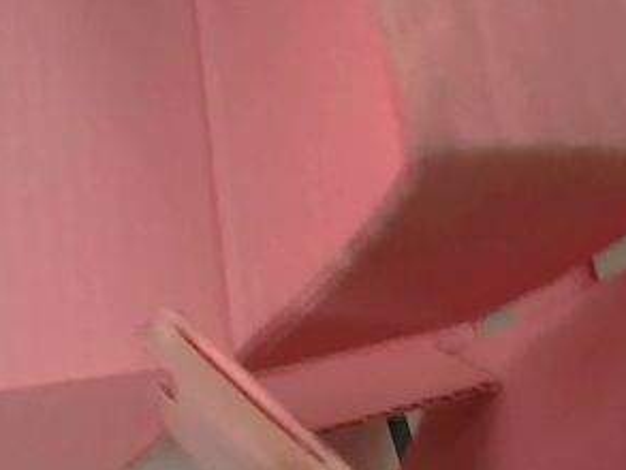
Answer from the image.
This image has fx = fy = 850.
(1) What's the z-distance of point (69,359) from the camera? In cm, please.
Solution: Somewhere near 16.6 cm.
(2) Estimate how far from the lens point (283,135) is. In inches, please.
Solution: It's roughly 7.2 in from the lens.
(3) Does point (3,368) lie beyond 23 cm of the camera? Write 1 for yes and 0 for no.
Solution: 0
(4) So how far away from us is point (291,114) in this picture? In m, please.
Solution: Its depth is about 0.184 m.
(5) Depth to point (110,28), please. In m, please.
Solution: 0.186 m.
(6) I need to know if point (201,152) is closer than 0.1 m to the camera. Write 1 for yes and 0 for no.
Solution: 0
